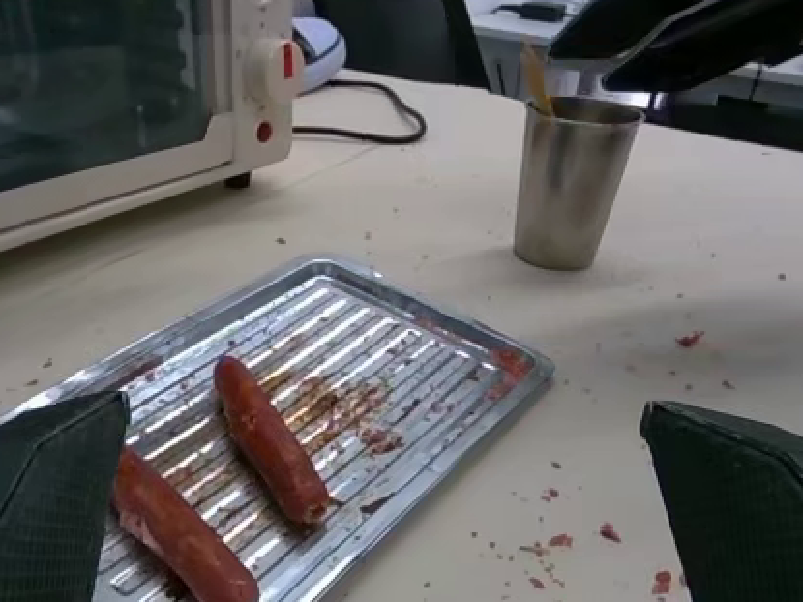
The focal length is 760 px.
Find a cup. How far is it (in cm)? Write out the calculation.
Pixel: (571, 180)
Edges: (568, 269), (587, 100)
Span in pixels = √((587 − 568)² + (269 − 100)²) = 170 px
Real span ≈ 9.9 cm
Depth = focal length × real span ÷ span in pixels = 760 × 9.9 ÷ 170 = 44.3 cm
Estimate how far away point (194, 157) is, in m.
0.454
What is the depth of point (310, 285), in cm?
39.8
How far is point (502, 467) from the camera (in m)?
0.285
